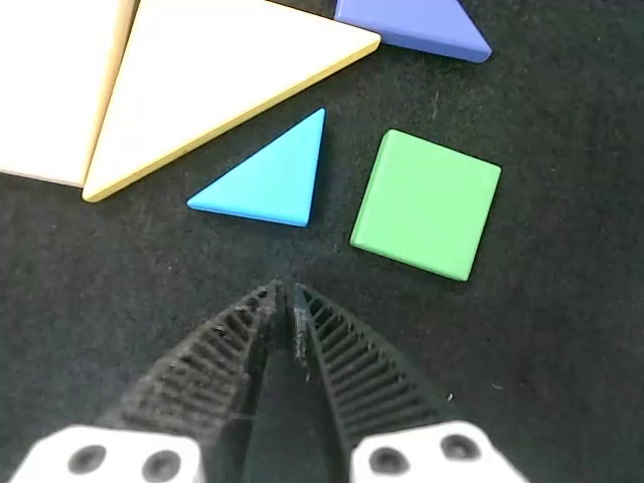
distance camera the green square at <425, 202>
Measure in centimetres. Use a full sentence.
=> Measured from the camera, the green square at <425, 202> is 13 centimetres away.
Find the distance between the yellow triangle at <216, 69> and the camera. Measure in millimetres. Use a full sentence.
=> The depth of the yellow triangle at <216, 69> is 132 millimetres.
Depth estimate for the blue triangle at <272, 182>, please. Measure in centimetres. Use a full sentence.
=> The blue triangle at <272, 182> lies at roughly 13 centimetres from the camera.
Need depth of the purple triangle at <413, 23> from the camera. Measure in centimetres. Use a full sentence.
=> The purple triangle at <413, 23> sits 14 centimetres from the camera.
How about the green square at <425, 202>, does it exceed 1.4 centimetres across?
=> Yes
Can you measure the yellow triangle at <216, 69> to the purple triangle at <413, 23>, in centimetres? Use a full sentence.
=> Between the yellow triangle at <216, 69> and the purple triangle at <413, 23>, the distance is 6 centimetres.
